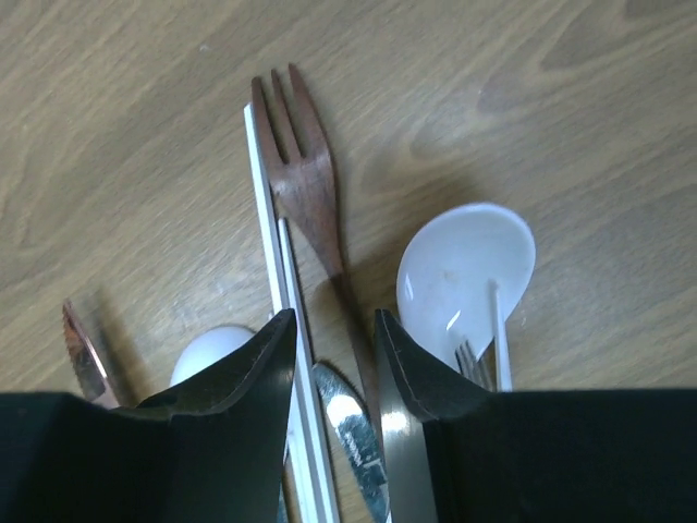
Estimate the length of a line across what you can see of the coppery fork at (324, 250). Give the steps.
True span ≈ 14.5 cm
Edge pixels: (271, 72), (380, 437)
Apparent span = sqrt((380 - 271)^2 + (437 - 72)^2) = 381 px
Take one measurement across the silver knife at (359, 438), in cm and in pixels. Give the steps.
True span ≈ 1.4 cm
Edge pixels: (342, 446), (373, 432)
Apparent span = sqrt((373 - 342)^2 + (446 - 432)^2) = 34 px
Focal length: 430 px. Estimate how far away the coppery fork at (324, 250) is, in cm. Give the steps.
Distance from the camera = focal length * true span / apparent span = 430 * 14.5 / 381 = 16.4 cm
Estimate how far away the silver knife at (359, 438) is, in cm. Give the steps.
Distance from the camera = focal length * true span / apparent span = 430 * 1.4 / 34 = 17.7 cm
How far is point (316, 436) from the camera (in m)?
0.176
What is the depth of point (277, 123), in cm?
15.8
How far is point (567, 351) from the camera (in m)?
0.154
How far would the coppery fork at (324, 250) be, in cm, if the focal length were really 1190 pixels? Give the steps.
Distance from the camera = focal length * true span / apparent span = 1190 * 14.5 / 381 = 45.3 cm
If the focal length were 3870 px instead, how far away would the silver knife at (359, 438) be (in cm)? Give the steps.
Distance from the camera = focal length * true span / apparent span = 3870 * 1.4 / 34 = 159.4 cm
